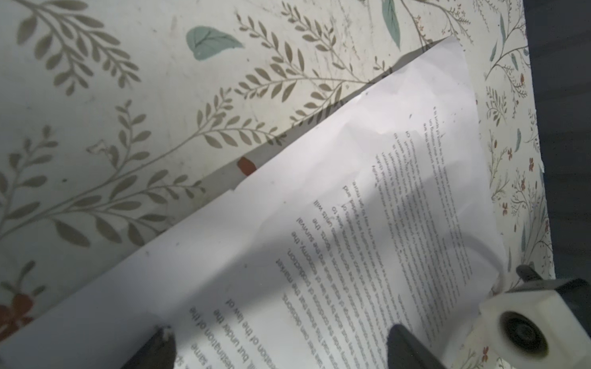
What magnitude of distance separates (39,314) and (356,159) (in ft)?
0.472

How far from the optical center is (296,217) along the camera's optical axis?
0.129m

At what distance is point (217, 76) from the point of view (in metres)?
0.106

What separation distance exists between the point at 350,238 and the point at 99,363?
0.119 metres

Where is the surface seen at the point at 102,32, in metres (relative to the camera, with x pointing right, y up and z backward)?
(-0.062, 0.046, -0.083)

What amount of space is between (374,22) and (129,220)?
6.43 inches

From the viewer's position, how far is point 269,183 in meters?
0.120

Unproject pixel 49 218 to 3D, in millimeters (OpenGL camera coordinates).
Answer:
(-73, -9, -75)

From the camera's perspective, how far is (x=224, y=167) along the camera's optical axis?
10.8 centimetres

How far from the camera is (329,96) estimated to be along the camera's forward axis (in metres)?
0.142

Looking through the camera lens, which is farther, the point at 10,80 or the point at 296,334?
the point at 296,334

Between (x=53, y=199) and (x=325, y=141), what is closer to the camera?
(x=53, y=199)

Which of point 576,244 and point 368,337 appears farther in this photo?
point 576,244

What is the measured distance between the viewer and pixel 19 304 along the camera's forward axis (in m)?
0.071

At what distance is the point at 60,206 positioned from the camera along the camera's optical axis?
7.7 centimetres

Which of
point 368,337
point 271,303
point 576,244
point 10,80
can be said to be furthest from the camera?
point 576,244

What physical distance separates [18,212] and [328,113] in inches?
4.93

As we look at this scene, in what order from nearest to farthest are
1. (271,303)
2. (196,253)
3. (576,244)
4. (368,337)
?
(196,253) → (271,303) → (368,337) → (576,244)

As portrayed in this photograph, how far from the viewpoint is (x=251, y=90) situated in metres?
0.115

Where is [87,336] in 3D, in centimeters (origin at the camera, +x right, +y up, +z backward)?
(-6.6, -4.5, -8.0)

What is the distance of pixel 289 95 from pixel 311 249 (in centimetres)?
7.1

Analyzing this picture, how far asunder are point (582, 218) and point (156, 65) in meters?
0.566

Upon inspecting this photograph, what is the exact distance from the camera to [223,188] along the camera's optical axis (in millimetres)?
107
